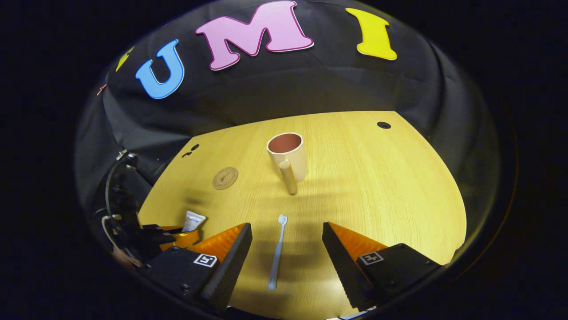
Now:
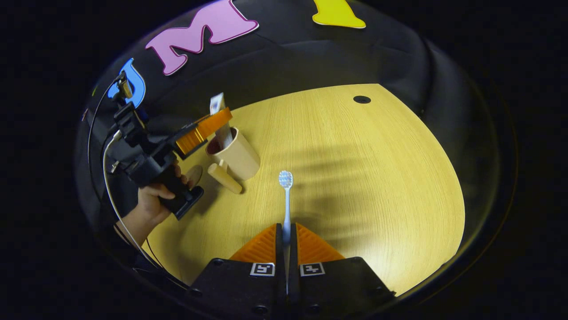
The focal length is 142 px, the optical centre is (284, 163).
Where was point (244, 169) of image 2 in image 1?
[300, 172]
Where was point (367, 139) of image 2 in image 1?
[392, 157]
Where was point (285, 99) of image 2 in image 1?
[317, 117]
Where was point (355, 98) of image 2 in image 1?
[378, 124]
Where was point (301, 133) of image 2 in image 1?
[340, 148]
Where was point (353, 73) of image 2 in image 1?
[378, 101]
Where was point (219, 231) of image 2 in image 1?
[265, 232]
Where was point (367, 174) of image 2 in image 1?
[395, 182]
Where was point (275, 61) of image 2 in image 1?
[318, 82]
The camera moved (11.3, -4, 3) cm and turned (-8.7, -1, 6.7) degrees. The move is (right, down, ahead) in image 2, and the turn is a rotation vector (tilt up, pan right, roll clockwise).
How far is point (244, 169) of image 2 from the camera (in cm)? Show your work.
Match in image 1: (300, 172)
Lens distortion: small
Without the rotation = (300, 172) rotated by (8.7, 1, -6.7) degrees = (302, 148)
Disparity in x = 302 - 244 = 58 px
Pixels from centre = 302 - 284 = 18 px
Depth = (focal length · move right - pixels from centre · move ahead) / disparity = (142 · 11.3 - 18 · 3) / 58 = (1604.6 - 54) / 58 = 1550.6 / 58 = 26.7 cm
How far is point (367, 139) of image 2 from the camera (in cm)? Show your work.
Match in image 1: (392, 157)
Lens distortion: too large to triangulate
Estimated depth ≈ 25.8 cm
